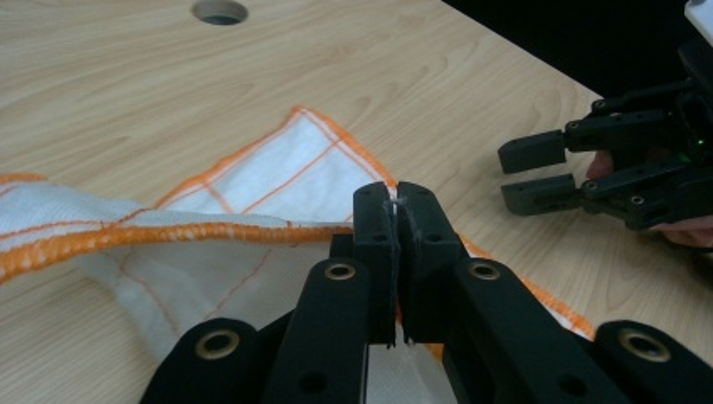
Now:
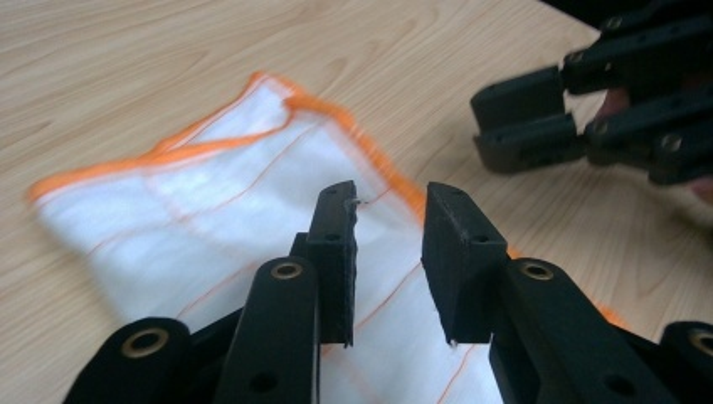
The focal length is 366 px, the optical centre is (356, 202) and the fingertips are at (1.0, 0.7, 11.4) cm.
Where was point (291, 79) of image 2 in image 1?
[325, 113]
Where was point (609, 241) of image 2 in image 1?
[587, 264]
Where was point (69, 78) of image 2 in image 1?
[140, 100]
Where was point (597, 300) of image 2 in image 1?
[574, 310]
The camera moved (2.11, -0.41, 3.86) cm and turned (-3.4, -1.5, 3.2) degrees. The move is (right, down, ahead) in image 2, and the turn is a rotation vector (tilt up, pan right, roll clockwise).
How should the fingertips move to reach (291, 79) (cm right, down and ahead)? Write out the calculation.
Match in image 1: (325, 113)
Lens distortion: small
Without the rotation = (325, 113) rotated by (3.4, 1.5, -3.2) degrees = (329, 91)
Disparity in x = 329 - 291 = 38 px
Pixels from centre = 329 - 356 = -27 px
Depth = (focal length * move right - pixels from centre * move ahead) / disparity = (366 * 2.11 - (-27) * 3.86) / 38 = (772.26 - (-104.22)) / 38 = 876.48 / 38 = 23.1 cm
Right of the camera = (x - centre x) * depth / focal length = (291 - 356) * 23.1 / 366 = -4.1 cm
Down from the camera = (y - centre y) * depth / focal length = (79 - 202) * 23.1 / 366 = -7.8 cm
From the fingertips = (right, down, depth) - fingertips = (-4.1, -7.8, 23.1) - (1.0, 0.7, 11.4) = (-5.1, -8.5, 11.7) cm
Between the fingers? no
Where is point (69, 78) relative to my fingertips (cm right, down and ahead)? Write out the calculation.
Match in image 1: (140, 100)
Lens distortion: small
Without the rotation = (140, 100) rotated by (3.4, 1.5, -3.2) degrees = (143, 90)
Disparity in x = 143 - 69 = 74 px
Pixels from centre = 143 - 356 = -213 px
Depth = (focal length * move right - pixels from centre * move ahead) / disparity = (366 * 2.11 - (-213) * 3.86) / 74 = (772.26 - (-822.18)) / 74 = 1594.44 / 74 = 21.5 cm
Right of the camera ~ -17.0 cm
Down from the camera ~ -7.4 cm
From the fingertips = (right, down, depth) - fingertips = (-17.0, -7.4, 21.5) - (1.0, 0.7, 11.4) = (-18.0, -8.1, 10.1) cm
Between the fingers? no
